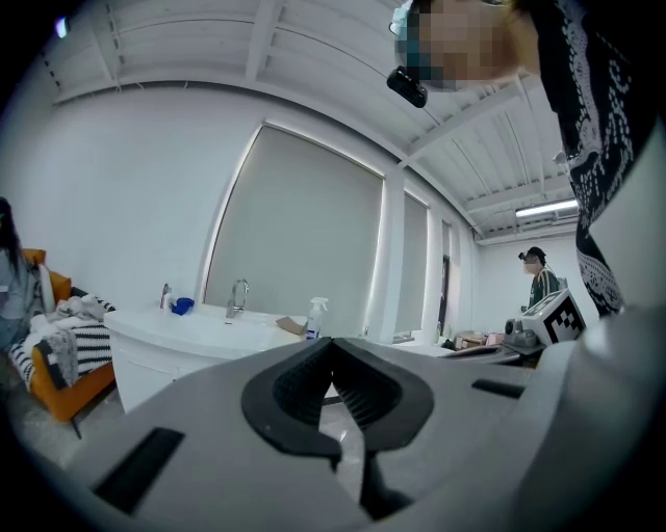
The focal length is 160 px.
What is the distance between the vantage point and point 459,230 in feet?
8.227

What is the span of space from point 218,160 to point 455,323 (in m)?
3.789

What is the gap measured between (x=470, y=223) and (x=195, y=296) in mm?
4379

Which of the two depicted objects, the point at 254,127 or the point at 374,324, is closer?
the point at 254,127

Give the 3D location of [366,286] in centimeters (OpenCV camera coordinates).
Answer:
(37.2, 26.2, 164.8)

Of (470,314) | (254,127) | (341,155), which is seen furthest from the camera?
(470,314)

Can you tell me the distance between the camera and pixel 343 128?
4.778 ft

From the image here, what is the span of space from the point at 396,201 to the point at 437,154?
967 millimetres

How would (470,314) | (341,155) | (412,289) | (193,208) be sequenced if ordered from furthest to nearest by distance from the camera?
1. (470,314)
2. (412,289)
3. (341,155)
4. (193,208)

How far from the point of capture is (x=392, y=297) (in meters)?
1.563

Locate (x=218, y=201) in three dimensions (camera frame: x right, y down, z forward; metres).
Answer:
(-0.778, -0.417, 0.891)

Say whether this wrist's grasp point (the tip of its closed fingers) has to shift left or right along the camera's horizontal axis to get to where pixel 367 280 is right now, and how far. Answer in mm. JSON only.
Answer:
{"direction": "right", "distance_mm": 377}

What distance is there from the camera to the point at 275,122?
3.975ft

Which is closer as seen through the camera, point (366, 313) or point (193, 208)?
point (193, 208)

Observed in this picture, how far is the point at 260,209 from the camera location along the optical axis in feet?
3.889

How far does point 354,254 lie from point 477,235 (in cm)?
357.2

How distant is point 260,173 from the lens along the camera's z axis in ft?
3.910

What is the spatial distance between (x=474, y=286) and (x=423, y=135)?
310.6 cm

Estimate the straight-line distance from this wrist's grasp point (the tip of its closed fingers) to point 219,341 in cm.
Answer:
68.4

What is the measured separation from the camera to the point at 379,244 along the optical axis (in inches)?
68.94

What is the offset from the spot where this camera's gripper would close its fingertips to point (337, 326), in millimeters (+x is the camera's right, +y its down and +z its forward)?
(46, 578, 1343)

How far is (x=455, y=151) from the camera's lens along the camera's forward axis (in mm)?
1468

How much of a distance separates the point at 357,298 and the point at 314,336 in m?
0.950

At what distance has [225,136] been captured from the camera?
0.898m

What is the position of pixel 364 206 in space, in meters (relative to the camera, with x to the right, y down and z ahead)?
(0.369, -0.635, 1.701)

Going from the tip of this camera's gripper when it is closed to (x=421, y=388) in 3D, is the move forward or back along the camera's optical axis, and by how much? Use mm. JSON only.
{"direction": "back", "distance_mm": 69}

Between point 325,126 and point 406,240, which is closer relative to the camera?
point 325,126
